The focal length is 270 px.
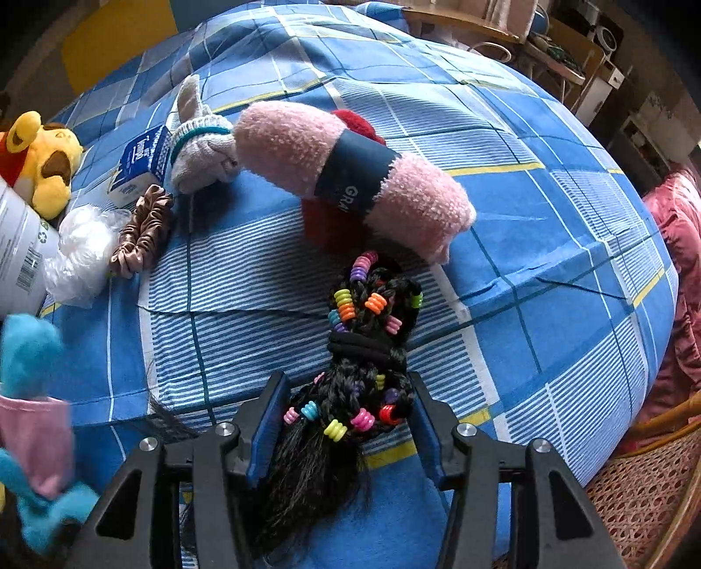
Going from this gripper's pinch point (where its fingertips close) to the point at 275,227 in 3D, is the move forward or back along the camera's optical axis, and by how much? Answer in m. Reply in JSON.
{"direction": "forward", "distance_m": 0.020}

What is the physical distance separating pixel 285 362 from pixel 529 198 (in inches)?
8.13

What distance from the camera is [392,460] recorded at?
0.351 feet

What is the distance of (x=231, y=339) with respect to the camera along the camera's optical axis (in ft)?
0.415

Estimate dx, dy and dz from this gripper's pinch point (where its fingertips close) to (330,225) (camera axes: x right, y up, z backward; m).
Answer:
(-0.008, 0.078, -0.004)

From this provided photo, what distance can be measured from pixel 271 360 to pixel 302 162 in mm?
90

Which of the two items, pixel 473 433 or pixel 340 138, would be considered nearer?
pixel 473 433

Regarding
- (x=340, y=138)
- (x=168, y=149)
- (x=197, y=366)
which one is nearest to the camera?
(x=340, y=138)

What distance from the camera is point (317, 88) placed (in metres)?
0.196

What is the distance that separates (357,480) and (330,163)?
138 millimetres

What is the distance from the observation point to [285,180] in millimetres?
107

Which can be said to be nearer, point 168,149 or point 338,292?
point 338,292

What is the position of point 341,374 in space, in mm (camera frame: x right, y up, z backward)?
(-1, -24, -92)

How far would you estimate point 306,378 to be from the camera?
0.119 m

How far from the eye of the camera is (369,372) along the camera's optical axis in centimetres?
9.2

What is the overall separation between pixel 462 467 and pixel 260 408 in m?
0.068

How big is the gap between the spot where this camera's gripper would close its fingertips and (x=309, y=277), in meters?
0.055

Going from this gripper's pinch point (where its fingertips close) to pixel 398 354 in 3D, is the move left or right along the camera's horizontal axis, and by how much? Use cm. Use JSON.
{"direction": "right", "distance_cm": 1.9}

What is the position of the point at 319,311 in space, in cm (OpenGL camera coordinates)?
(-1.2, -0.3, -13.1)

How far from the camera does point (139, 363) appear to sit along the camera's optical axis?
0.121 meters

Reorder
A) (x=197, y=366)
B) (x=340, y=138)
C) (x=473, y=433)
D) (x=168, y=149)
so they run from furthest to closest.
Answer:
1. (x=168, y=149)
2. (x=197, y=366)
3. (x=340, y=138)
4. (x=473, y=433)

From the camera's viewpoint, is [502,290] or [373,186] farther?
[502,290]

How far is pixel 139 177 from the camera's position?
0.482 feet

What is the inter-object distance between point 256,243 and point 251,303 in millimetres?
37

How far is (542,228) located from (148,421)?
280 mm

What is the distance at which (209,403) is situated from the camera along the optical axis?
0.114 metres

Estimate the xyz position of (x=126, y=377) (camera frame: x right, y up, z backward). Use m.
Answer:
(-0.131, -0.043, -0.118)
